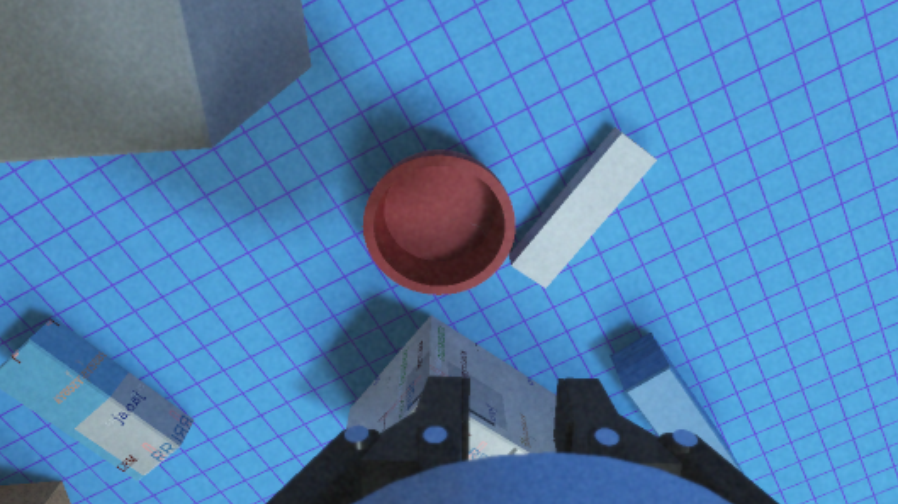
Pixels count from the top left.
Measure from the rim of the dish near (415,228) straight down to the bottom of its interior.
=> roughly 15 mm
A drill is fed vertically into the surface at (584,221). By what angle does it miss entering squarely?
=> roughly 0 deg
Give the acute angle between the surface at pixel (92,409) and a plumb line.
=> roughly 90 deg
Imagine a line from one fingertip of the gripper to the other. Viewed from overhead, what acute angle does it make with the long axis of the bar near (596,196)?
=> roughly 54 deg
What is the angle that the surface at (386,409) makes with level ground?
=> roughly 90 deg
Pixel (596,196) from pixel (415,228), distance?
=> roughly 67 mm
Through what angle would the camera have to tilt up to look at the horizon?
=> roughly 64 deg
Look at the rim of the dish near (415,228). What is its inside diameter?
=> roughly 45 mm
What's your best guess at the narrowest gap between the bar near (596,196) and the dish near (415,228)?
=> roughly 8 mm
